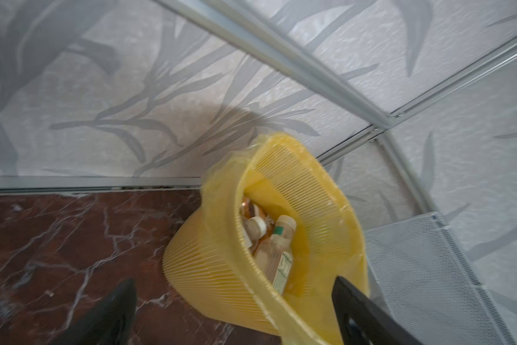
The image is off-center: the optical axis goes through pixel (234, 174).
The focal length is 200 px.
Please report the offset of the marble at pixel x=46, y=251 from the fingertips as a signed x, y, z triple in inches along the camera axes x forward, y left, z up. (9.1, 12.2, -2.6)
